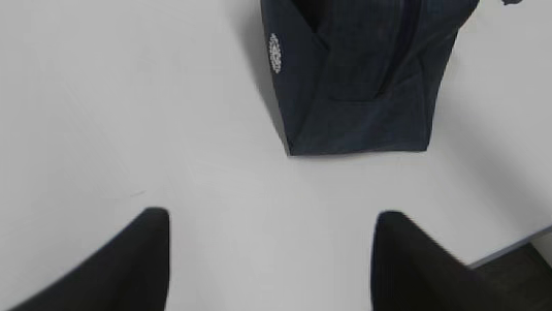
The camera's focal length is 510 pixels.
the lunch bag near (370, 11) L/R of the gripper: right
gripper approach distance the lunch bag: 8.9 in
hand-cam up/down offset from the gripper axis to the lunch bag: 0.4 in up
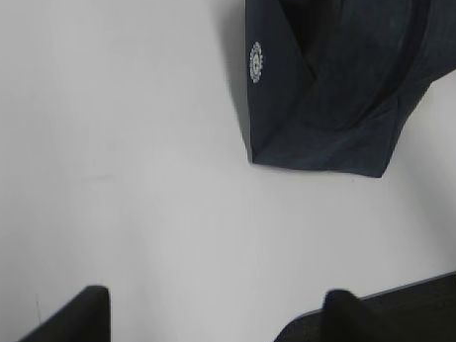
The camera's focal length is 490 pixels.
the lunch bag near (366, 71) L/R of the gripper: right
gripper approach distance the lunch bag near (366, 71): 8.9 in
hand-cam up/down offset from the gripper axis to the lunch bag near (366, 71): 1.1 in up
